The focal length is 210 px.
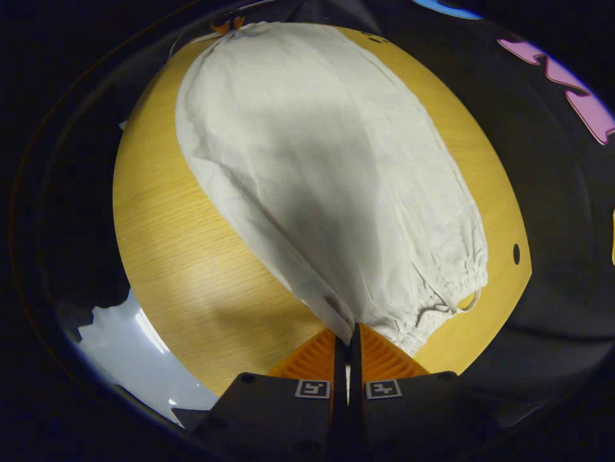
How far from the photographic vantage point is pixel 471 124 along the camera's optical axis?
0.323 metres

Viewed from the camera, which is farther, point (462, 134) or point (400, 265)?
point (462, 134)

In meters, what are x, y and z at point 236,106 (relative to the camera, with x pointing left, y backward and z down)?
(0.078, -0.162, -0.138)

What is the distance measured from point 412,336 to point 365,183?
18.5 centimetres

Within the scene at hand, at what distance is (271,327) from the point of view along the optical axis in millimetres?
143

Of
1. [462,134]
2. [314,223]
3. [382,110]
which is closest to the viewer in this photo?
[314,223]

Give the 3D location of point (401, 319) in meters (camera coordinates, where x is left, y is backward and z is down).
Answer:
(-0.087, -0.167, 0.098)

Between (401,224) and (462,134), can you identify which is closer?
(401,224)

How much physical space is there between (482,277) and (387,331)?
0.182 m

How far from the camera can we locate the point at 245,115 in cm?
16.2

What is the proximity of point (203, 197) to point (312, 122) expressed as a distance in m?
0.129

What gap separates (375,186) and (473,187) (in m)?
0.232

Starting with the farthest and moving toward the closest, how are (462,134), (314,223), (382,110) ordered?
(462,134) > (382,110) > (314,223)

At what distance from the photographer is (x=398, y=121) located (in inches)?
8.61

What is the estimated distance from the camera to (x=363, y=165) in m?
0.186

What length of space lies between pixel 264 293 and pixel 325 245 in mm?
64

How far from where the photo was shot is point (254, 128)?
162mm

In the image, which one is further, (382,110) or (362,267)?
(382,110)

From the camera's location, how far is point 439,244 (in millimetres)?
200

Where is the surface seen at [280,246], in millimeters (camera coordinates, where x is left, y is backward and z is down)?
(20, -152, 12)

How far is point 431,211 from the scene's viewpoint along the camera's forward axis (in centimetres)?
20.5

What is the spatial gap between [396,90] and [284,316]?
388 mm

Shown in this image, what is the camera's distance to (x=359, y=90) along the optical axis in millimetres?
213
